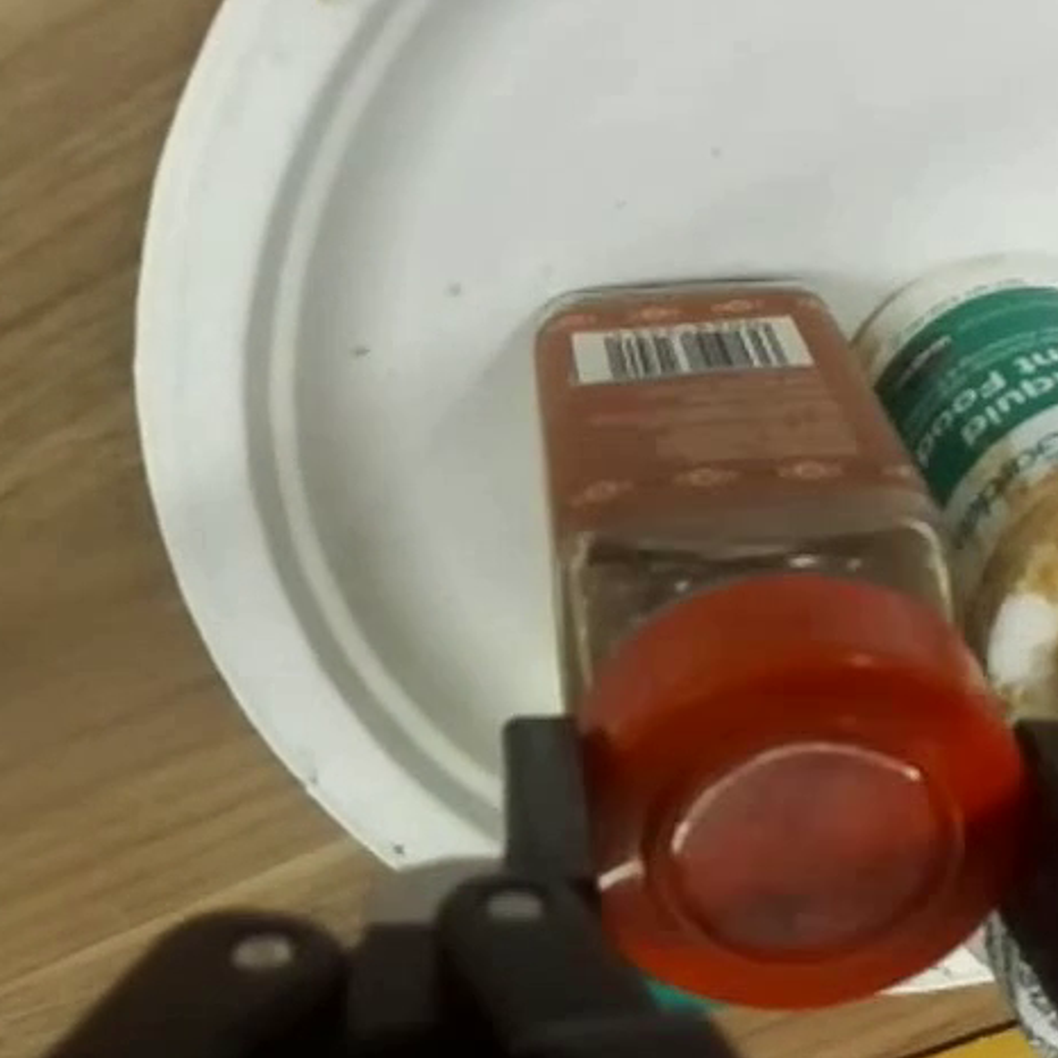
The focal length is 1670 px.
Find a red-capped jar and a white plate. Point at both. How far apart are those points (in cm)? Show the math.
Red-capped jar: at (800, 748), depth ≈ 15.2 cm
White plate: at (841, 26), depth ≈ 22.5 cm
Gap across the image ≈ 9.3 cm
Depth gap = 22.5 - 15.2 = 7.3 cm
Straight-line distance = sqrt(gap across the image^2 + depth gap^2) = sqrt(9.3^2 + 7.3^2) = 11.8 cm
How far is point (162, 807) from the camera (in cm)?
28.8
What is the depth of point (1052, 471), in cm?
19.1
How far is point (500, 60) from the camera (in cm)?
22.2
